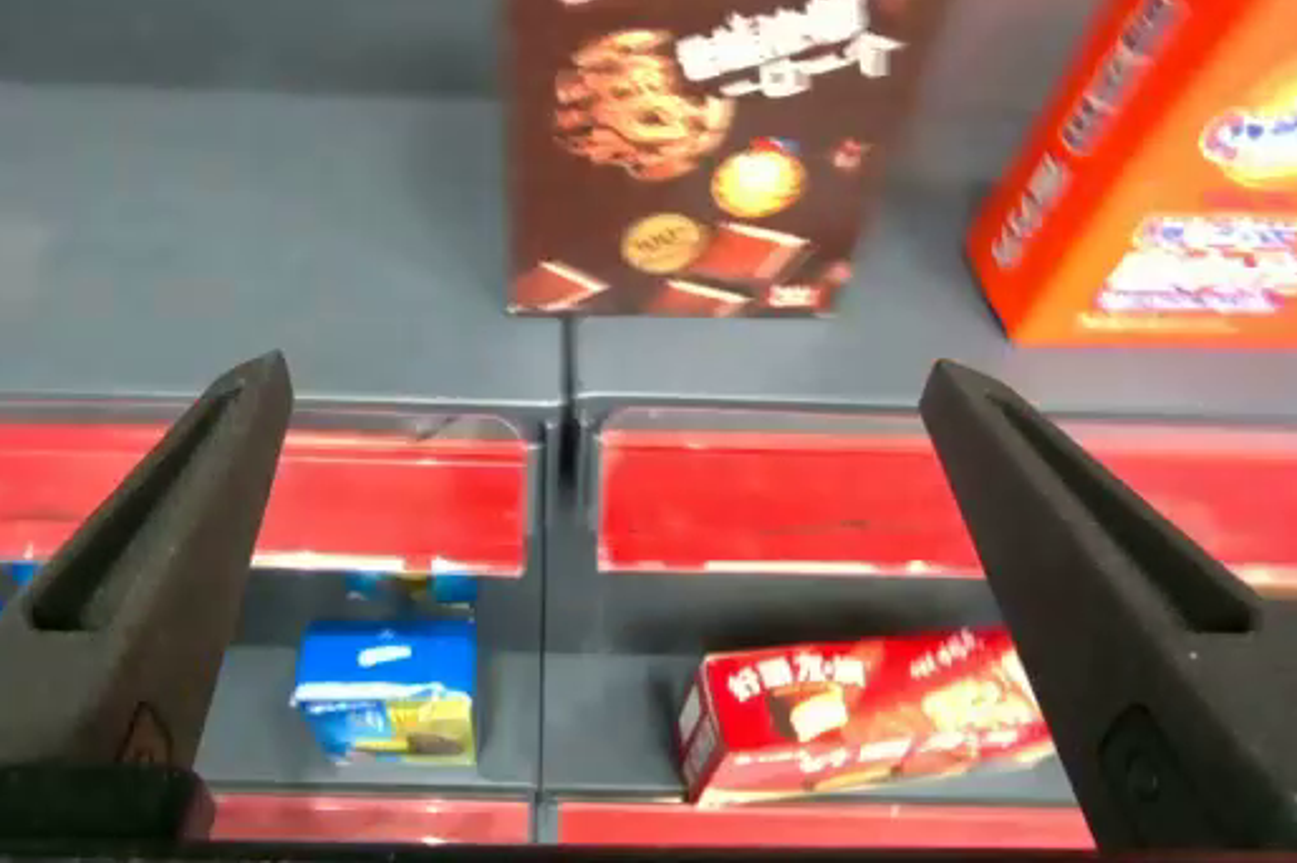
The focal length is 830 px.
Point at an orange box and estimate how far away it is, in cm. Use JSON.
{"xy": [1172, 233], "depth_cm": 19.0}
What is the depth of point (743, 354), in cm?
21.7
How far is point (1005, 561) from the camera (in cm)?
10.2
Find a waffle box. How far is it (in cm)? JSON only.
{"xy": [828, 715], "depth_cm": 44.7}
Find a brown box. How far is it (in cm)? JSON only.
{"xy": [712, 69], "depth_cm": 16.7}
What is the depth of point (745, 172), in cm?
18.7
